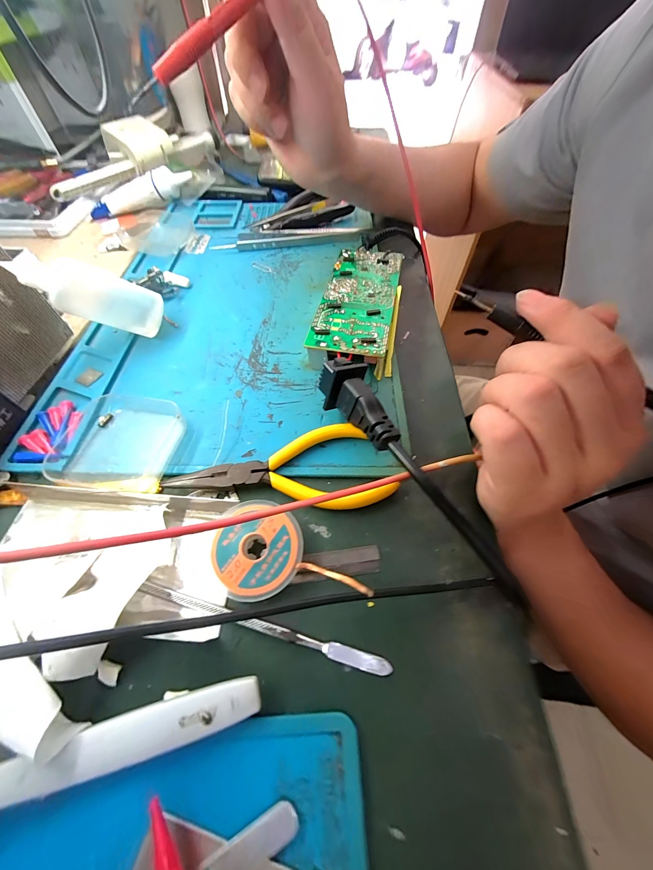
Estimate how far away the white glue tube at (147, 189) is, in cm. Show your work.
Edge pixels: (90, 212), (192, 174)
Physical size ≈ 13.2 cm
Apparent size = √((192 − 90)² + (212 − 174)²) = 109 px
Focal length ≈ 300 px
Distance from the camera = focal length × physical size / apparent size = 300 × 13.2 / 109 = 36.3 cm
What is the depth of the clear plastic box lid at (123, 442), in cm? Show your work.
Edge pixels: (46, 460), (170, 459)
Physical size ≈ 7.8 cm
Apparent size = √((170 − 46)² + (460 − 459)²) = 124 px
Distance from the camera = focal length × physical size / apparent size = 300 × 7.8 / 124 = 18.9 cm
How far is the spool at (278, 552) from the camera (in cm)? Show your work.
Edge pixels: (228, 596), (369, 589)
Physical size ≈ 6.9 cm
Apparent size = √((369 − 228)² + (596 − 589)²) = 141 px
Distance from the camera = focal length × physical size / apparent size = 300 × 6.9 / 141 = 14.7 cm
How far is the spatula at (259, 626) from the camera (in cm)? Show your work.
Edge pixels: (141, 588), (392, 671)
Physical size ≈ 12.0 cm
Apparent size = √((392 − 141)² + (671 − 588)²) = 264 px
Distance from the camera = focal length × physical size / apparent size = 300 × 12.0 / 264 = 13.6 cm
